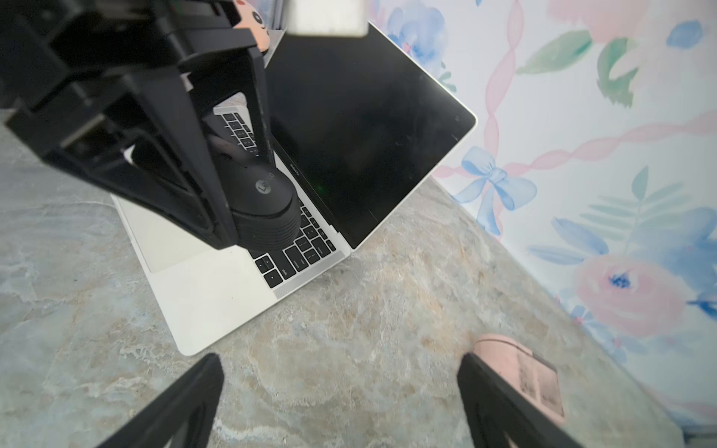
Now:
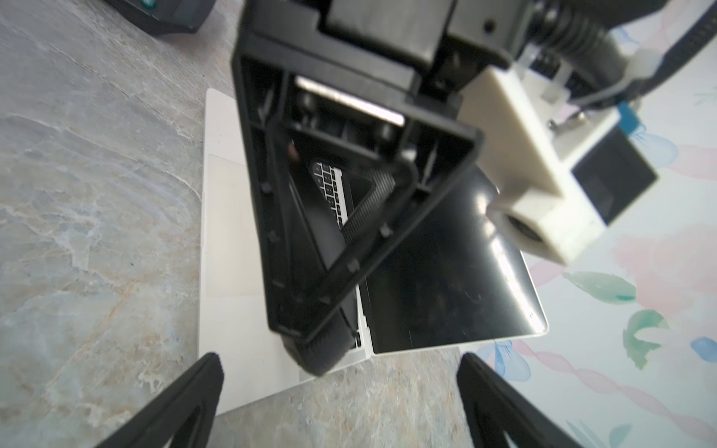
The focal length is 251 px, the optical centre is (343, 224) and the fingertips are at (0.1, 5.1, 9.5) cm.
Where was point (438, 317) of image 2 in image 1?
[384, 181]
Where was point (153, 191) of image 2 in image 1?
[69, 222]
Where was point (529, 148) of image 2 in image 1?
out of view
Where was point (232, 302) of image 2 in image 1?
[180, 268]
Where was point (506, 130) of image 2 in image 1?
out of view
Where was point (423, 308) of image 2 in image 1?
[370, 185]
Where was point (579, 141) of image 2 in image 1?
out of view
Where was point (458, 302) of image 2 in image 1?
[395, 157]
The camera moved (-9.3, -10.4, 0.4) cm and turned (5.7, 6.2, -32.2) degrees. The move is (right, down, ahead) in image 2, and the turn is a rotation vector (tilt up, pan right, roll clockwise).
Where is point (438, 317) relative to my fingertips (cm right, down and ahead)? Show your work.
Match in image 1: (384, 181)
Lens distortion: small, but non-square pixels can throw off triangulation
Depth: about 32.2 cm
Right of the camera: about 12.3 cm
Down from the camera: about 11.1 cm
From the fingertips = (right, down, depth) - fingertips = (12.3, 11.1, 32.2) - (0.1, 5.1, 9.5) = (12.2, 6.0, 22.7) cm
Between the fingers? no
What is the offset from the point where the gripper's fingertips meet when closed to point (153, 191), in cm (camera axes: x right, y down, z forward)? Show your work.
Match in image 1: (69, 222)
Lens distortion: small
Without the rotation = (69, 222) rotated by (-5.7, -6.2, 32.2) degrees = (55, 78)
Disparity in y = 78 - 191 = -113 px
Pixels from centre = 78 - 224 = -146 px
Depth = (focal length * move down - pixels from centre * move ahead) / disparity = (251 * (-10.4) - (-146) * 0.4) / (-113) = (-2610.4 - (-58.4)) / (-113) = -2552 / (-113) = 22.6 cm
Right of the camera: about -17.0 cm
Down from the camera: about -2.7 cm
From the fingertips = (right, down, depth) - fingertips = (-17.0, -2.7, 22.6) - (0.1, 5.1, 9.5) = (-17.1, -7.8, 13.1) cm
Between the fingers? no
